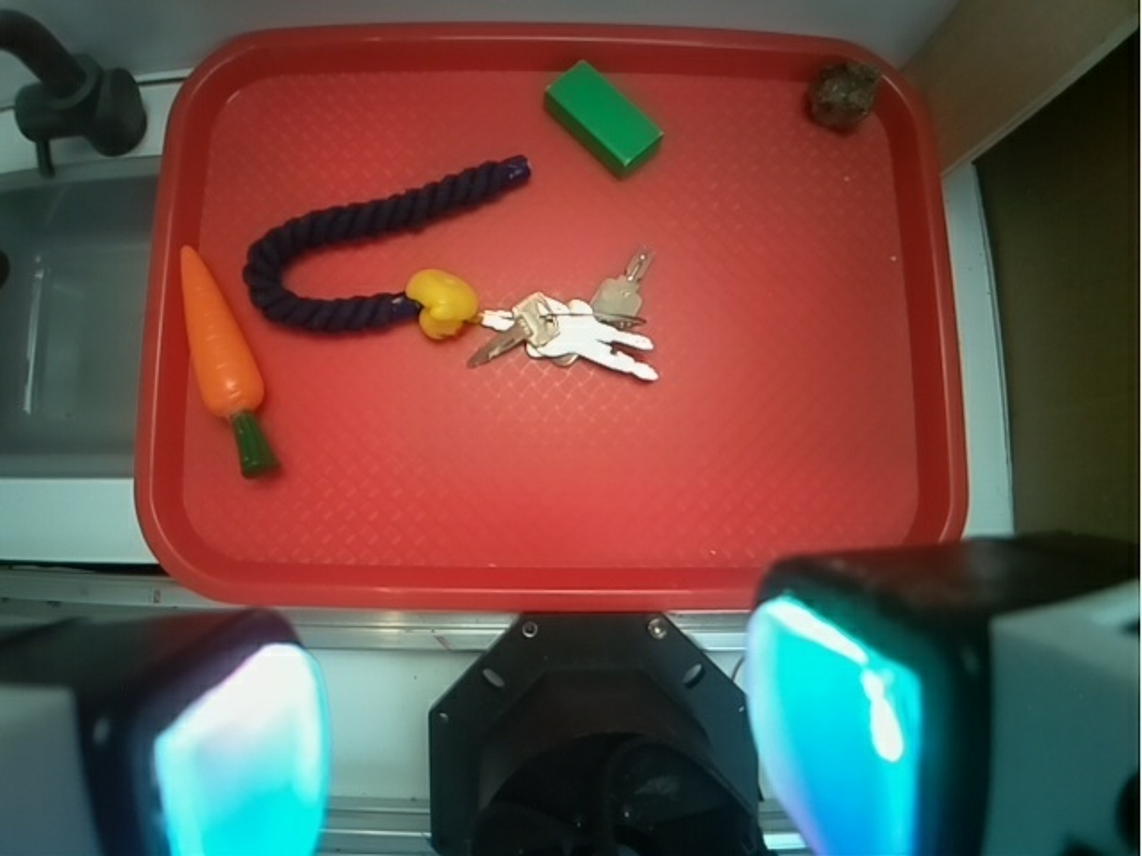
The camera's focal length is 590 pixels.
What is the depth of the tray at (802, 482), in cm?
30.1
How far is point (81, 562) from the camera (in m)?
0.294
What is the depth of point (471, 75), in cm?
31.6
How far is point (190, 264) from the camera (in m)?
0.293
